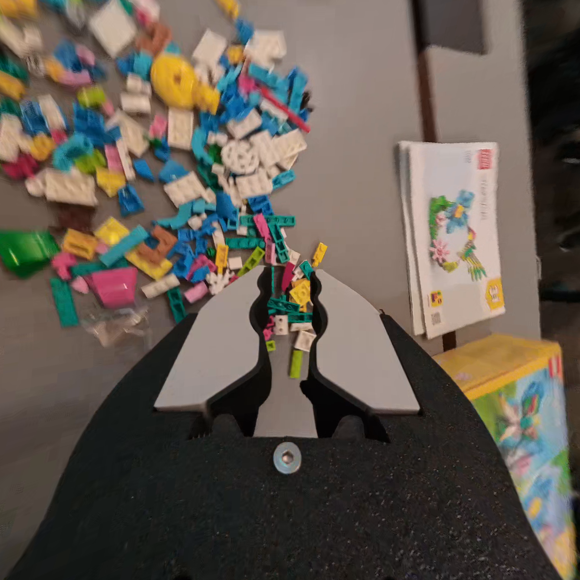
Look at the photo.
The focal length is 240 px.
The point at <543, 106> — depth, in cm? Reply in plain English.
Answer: The depth of the point at <543, 106> is 123 cm.
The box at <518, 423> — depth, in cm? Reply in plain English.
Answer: The depth of the box at <518, 423> is 22 cm.
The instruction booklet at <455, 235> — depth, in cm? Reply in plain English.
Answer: The depth of the instruction booklet at <455, 235> is 27 cm.
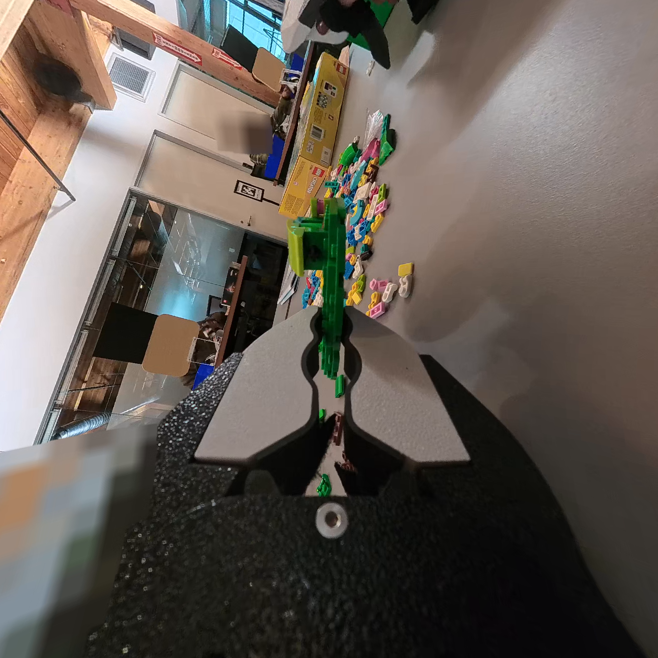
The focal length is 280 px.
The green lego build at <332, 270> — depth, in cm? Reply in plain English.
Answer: The depth of the green lego build at <332, 270> is 11 cm.
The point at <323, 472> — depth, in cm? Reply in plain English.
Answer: The depth of the point at <323, 472> is 24 cm.
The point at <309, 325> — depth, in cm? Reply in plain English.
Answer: The depth of the point at <309, 325> is 11 cm.
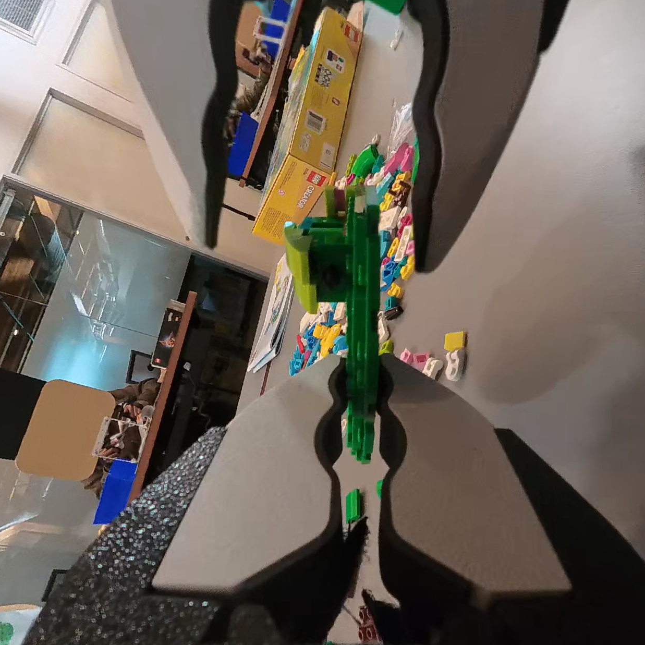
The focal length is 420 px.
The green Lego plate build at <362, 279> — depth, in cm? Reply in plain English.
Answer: The depth of the green Lego plate build at <362, 279> is 11 cm.
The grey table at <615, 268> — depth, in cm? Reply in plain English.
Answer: The depth of the grey table at <615, 268> is 13 cm.
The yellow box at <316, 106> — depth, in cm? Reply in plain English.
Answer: The depth of the yellow box at <316, 106> is 60 cm.
